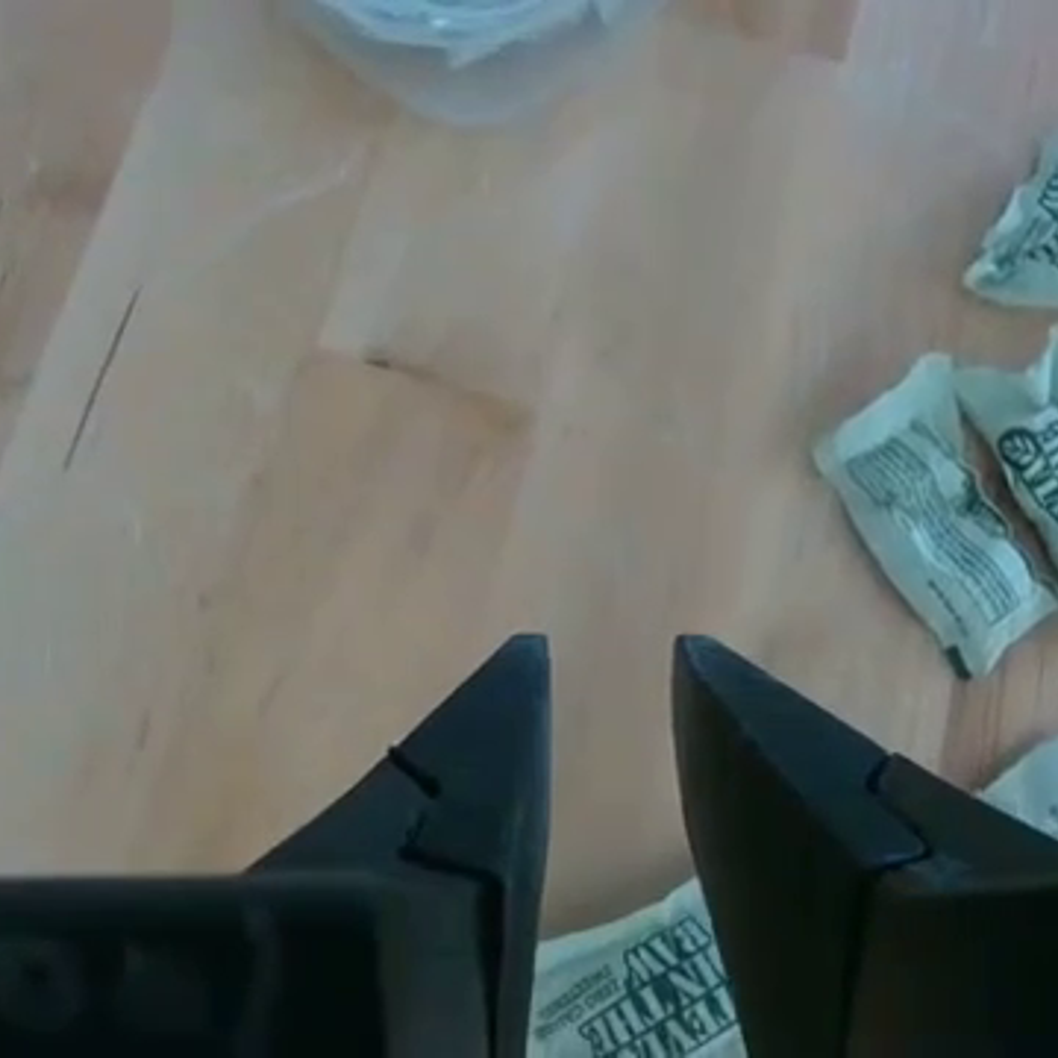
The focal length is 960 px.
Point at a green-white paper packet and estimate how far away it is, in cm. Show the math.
Position in the image: (889, 456)
Edges: (876, 401), (1021, 632)
Span in pixels = √((1021 − 876)² + (632 − 401)²) = 273 px
Physical span ≈ 5.0 cm
Distance = focal length × physical span / span in pixels = 960 × 5.0 / 273 = 17.6 cm
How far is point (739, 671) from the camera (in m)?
0.098
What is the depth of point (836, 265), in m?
0.192
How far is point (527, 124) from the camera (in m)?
0.192
